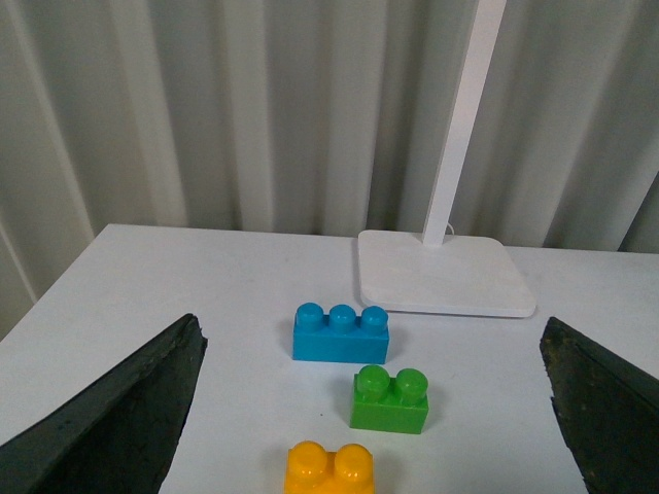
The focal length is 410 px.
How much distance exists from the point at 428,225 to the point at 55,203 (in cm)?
60.4

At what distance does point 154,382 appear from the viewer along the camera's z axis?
77mm

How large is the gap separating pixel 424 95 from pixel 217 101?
0.298 meters

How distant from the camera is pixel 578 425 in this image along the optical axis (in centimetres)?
8.5

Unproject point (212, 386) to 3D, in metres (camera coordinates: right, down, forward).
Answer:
(-0.112, 0.129, 0.397)

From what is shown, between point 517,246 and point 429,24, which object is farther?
point 517,246

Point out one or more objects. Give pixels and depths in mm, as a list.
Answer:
- yellow block (330, 470): 286 mm

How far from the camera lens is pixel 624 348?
48.3 centimetres

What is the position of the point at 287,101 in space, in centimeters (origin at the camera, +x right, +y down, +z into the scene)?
(-5.9, -21.8, 58.9)

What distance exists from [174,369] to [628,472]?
0.287 feet

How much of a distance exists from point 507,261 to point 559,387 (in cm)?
54.1

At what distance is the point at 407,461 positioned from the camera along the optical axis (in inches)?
13.54

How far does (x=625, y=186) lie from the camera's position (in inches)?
24.84

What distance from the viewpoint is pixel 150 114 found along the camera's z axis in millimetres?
578

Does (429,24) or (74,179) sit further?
(74,179)

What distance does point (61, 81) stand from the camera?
0.570 m

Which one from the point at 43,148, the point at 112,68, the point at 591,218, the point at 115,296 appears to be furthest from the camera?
the point at 591,218

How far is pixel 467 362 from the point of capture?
442 mm
